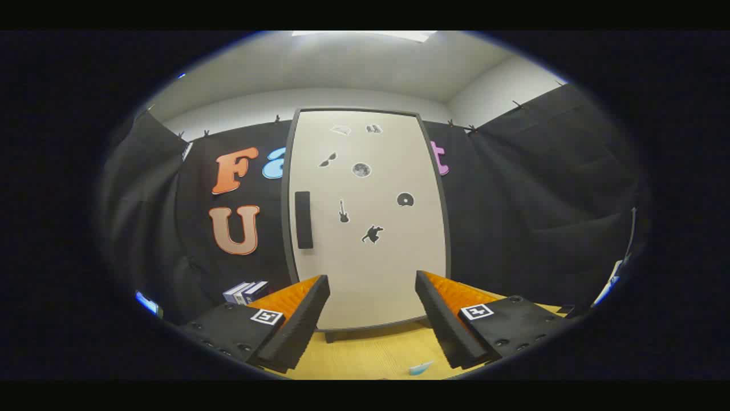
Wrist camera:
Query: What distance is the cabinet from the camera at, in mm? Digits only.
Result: 421
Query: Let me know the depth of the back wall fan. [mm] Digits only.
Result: not visible
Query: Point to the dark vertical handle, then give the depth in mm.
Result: (303,220), 375mm
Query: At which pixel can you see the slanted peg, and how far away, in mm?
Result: slanted peg not found
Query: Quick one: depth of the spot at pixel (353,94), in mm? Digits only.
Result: 2008
